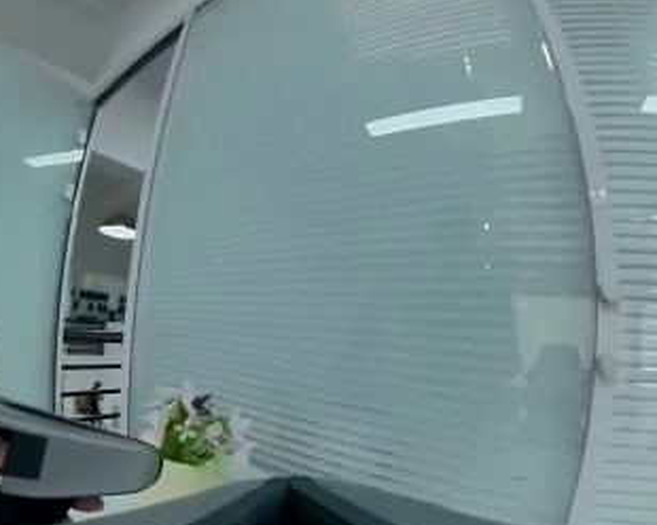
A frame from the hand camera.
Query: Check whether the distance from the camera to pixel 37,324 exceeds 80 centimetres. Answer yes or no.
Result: Yes.
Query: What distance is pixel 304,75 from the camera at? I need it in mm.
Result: Approx. 754 millimetres.
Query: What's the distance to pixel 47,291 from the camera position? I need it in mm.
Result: Approx. 1297 millimetres.
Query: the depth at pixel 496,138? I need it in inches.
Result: Approx. 20.1 inches.
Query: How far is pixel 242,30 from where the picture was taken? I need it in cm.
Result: Approx. 94.3 centimetres.
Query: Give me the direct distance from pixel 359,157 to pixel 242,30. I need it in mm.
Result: Approx. 723 millimetres.
